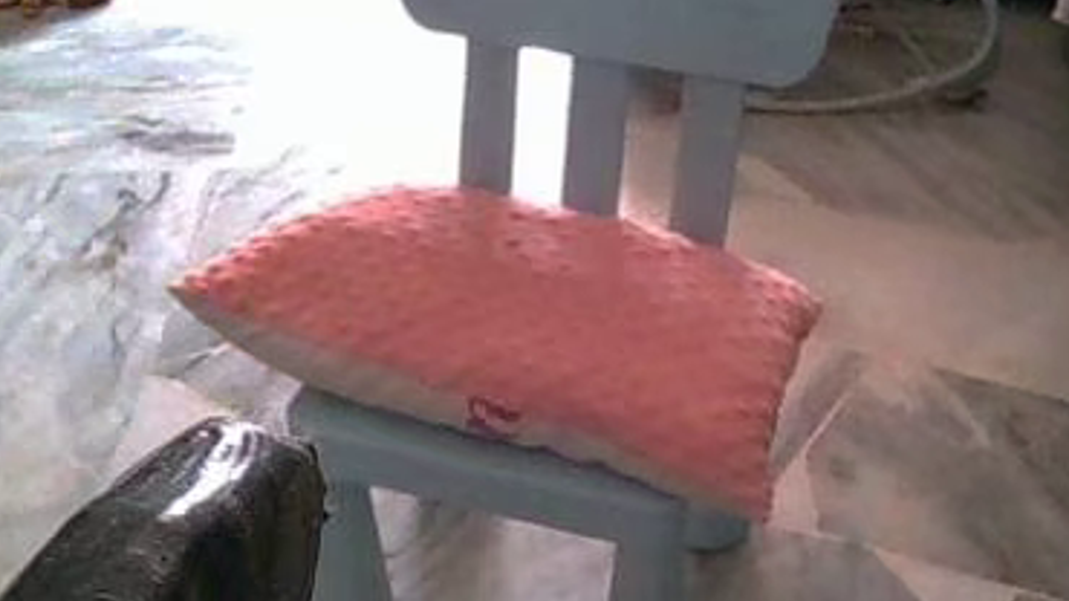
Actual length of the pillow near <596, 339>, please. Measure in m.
I make the pillow near <596, 339> about 0.396 m.
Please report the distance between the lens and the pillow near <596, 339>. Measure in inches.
The depth is 30.9 in.
